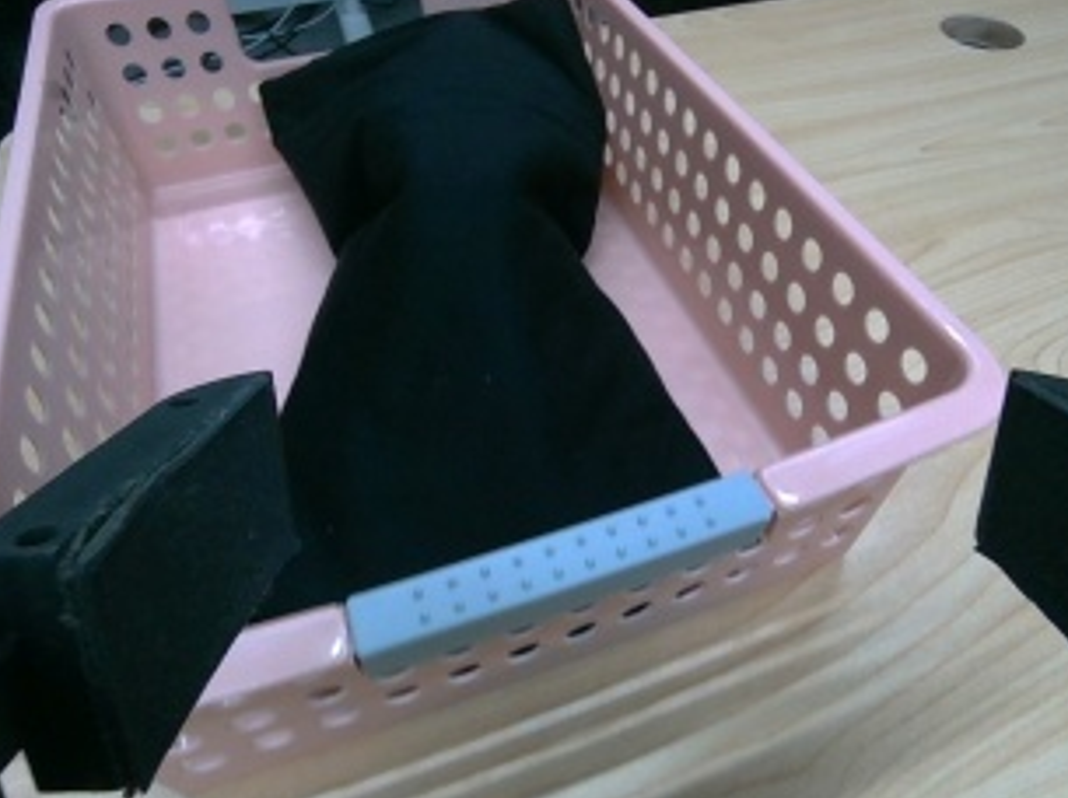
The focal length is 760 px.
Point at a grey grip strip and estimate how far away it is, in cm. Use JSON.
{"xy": [562, 565], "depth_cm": 13.6}
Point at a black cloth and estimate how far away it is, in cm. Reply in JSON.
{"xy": [470, 330], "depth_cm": 20.6}
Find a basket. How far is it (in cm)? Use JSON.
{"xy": [863, 390], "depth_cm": 20.7}
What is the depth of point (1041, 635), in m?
0.217
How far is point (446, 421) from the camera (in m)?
0.201
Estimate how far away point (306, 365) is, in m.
0.227
